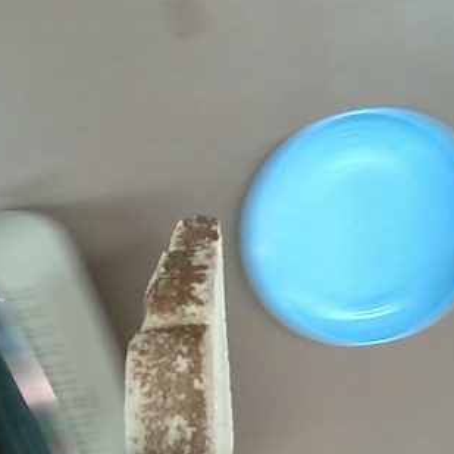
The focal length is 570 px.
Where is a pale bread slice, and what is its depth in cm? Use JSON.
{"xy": [179, 419], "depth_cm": 12.5}
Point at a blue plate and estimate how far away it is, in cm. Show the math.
Location: (369, 219)
Edges: (367, 110), (367, 344)
Size in the image = 344 - 110 = 234 px
Real size ~ 19.9 cm
Depth = focal length * real size / size in the image = 570 * 19.9 / 234 = 48.5 cm
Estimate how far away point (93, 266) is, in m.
0.49
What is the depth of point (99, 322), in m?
0.49
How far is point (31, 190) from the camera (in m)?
0.47
